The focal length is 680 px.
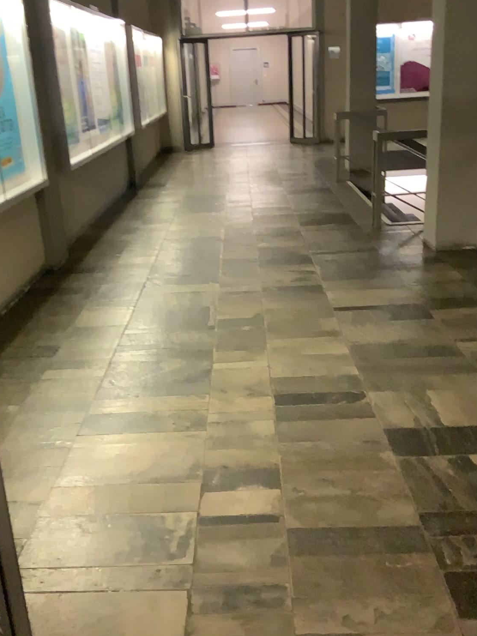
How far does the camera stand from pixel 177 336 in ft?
13.4

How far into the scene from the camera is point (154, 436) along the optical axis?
298 cm

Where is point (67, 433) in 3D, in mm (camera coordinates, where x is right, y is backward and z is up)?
(-759, -3039, -513)

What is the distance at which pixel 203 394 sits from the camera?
3349mm

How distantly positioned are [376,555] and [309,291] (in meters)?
2.72

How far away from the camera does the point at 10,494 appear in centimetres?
261

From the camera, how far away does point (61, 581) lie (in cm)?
213

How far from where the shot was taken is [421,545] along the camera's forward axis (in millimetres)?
2221

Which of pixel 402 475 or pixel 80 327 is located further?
pixel 80 327

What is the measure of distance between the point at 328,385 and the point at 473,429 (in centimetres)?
73

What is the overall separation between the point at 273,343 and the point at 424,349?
828 millimetres

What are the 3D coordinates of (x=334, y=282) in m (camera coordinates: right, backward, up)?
(0.69, -4.90, 0.26)

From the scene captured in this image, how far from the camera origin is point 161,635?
1907 mm

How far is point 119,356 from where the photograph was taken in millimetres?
3856

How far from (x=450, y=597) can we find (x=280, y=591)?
49 cm

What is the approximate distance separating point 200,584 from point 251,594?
0.16 meters

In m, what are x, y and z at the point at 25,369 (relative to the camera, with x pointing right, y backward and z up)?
(-1.18, -3.78, -0.28)

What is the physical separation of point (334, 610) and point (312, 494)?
578 mm

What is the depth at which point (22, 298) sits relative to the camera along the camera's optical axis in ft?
16.2
